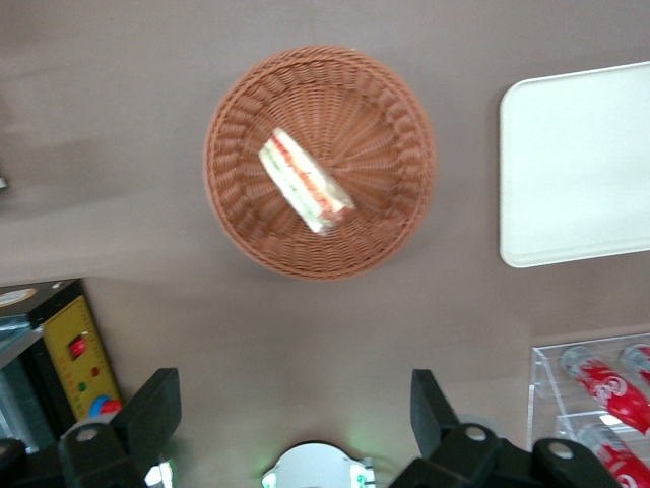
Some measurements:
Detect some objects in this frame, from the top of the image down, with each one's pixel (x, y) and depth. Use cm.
1. brown wicker basket: [352, 113], 52.1 cm
2. white plastic tray: [575, 147], 55.1 cm
3. wrapped sandwich: [318, 199], 45.0 cm
4. red soda bottle: [610, 390], 57.8 cm
5. clear acrylic bottle rack: [559, 407], 69.5 cm
6. red soda bottle: [629, 470], 56.4 cm

